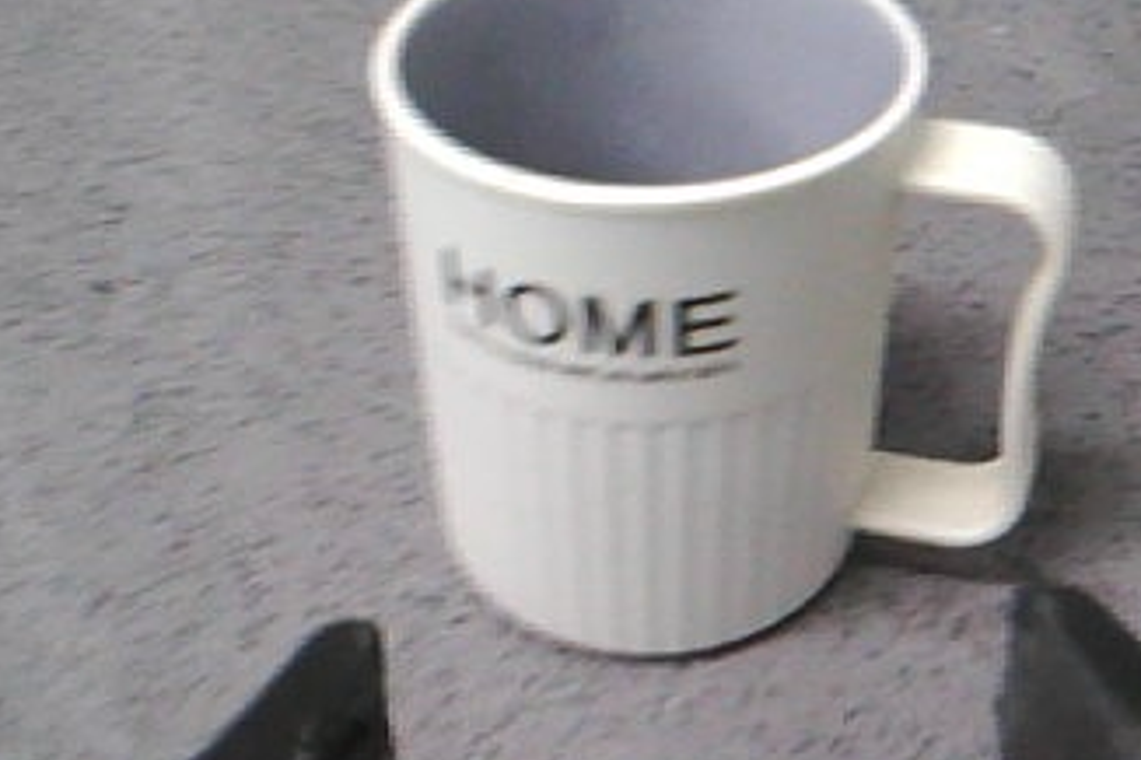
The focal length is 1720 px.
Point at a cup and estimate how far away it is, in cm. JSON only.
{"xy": [659, 138], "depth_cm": 31.6}
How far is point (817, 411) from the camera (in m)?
0.27
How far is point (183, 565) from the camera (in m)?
0.31
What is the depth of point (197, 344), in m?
0.36
